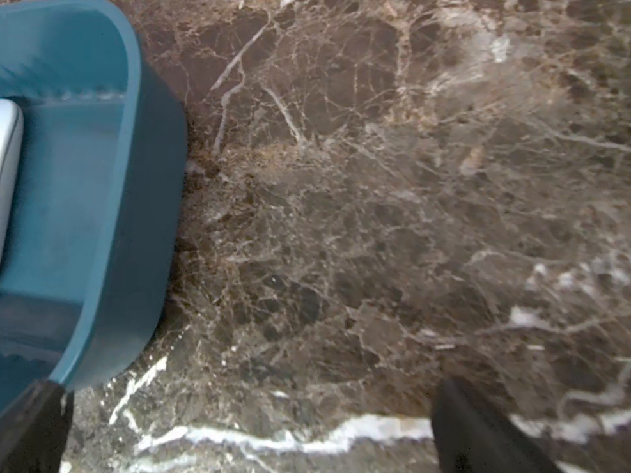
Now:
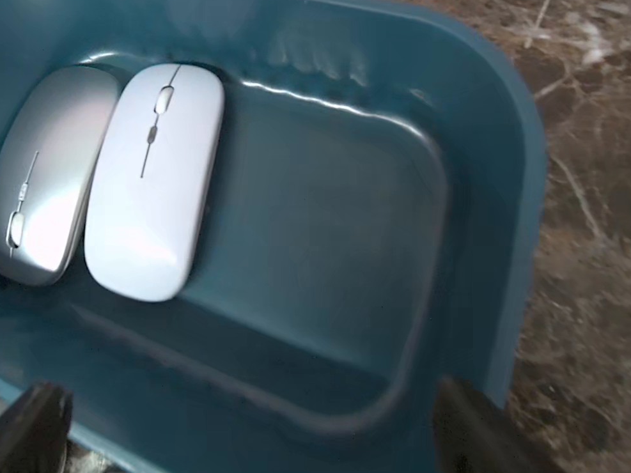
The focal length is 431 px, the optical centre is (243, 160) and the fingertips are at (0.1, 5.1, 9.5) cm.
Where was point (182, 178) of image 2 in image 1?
out of view
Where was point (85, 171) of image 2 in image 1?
out of view
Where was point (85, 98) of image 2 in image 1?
out of view
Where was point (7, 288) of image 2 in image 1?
out of view
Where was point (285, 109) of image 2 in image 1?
[72, 113]
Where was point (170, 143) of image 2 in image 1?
out of view
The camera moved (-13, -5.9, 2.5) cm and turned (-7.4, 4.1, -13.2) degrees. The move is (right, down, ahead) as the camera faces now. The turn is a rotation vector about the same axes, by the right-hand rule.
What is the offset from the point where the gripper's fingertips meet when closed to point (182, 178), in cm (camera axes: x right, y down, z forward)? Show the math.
Same point in image 1: out of view, so can't triangulate
Depth: about 20.2 cm
Right of the camera = (x - centre x) * depth / focal length = (182 - 243) * 20.2 / 431 = -2.9 cm
Down from the camera = (y - centre y) * depth / focal length = (178 - 160) * 20.2 / 431 = 0.8 cm
Offset = (right, down, depth) - fingertips = (-2.9, 0.8, 20.2) - (0.1, 5.1, 9.5) = (-3.0, -4.3, 10.7) cm
Would the fingertips close on that exact spot? no
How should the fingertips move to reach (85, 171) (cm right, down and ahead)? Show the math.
Same point in image 1: out of view, so can't triangulate
Depth: about 21.5 cm
Right of the camera = (x - centre x) * depth / focal length = (85 - 243) * 21.5 / 431 = -7.9 cm
Down from the camera = (y - centre y) * depth / focal length = (171 - 160) * 21.5 / 431 = 0.5 cm
Offset = (right, down, depth) - fingertips = (-7.9, 0.5, 21.5) - (0.1, 5.1, 9.5) = (-8.0, -4.6, 12.0) cm
Would the fingertips close on that exact spot? no
